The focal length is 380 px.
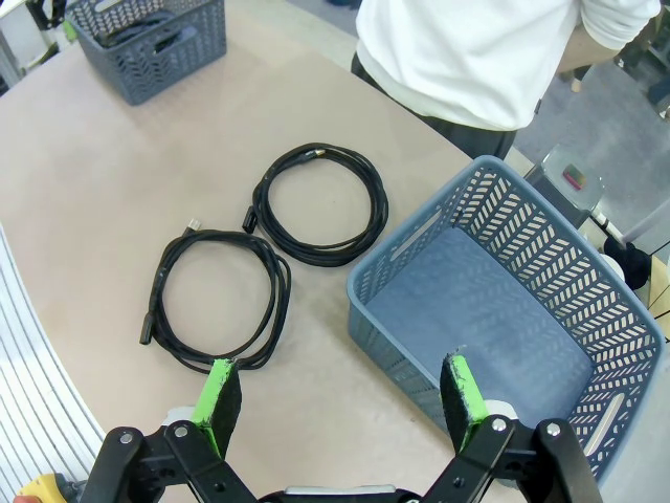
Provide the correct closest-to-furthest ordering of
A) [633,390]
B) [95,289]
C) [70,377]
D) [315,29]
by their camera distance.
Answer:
1. [633,390]
2. [70,377]
3. [95,289]
4. [315,29]

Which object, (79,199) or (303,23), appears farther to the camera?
(303,23)

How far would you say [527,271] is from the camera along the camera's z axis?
420 millimetres

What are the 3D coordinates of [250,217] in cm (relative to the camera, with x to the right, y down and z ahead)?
(-10.0, -5.0, 44.3)

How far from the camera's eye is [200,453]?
0.271 ft

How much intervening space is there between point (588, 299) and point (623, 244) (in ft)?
5.21

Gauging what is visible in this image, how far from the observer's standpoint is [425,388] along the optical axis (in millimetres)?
307

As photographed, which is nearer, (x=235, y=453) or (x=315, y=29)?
(x=235, y=453)

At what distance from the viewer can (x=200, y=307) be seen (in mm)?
405

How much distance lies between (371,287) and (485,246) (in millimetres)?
178

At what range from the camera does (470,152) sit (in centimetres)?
57.9

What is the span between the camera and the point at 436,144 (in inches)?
20.94

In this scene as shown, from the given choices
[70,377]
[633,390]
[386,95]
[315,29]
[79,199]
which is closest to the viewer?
[633,390]

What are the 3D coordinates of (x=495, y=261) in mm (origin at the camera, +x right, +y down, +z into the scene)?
(205, 3, 452)

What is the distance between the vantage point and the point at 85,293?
1.303 ft

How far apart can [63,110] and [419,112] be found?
0.62m

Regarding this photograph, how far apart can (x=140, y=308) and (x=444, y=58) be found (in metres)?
0.51

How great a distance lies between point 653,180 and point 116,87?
2.83 metres

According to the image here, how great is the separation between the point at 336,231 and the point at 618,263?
1.64 meters

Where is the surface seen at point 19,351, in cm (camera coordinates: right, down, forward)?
(-53.9, 15.8, 47.2)

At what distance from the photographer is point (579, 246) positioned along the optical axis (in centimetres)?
33.6

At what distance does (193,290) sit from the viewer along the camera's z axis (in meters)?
0.41

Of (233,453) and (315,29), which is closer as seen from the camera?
(233,453)
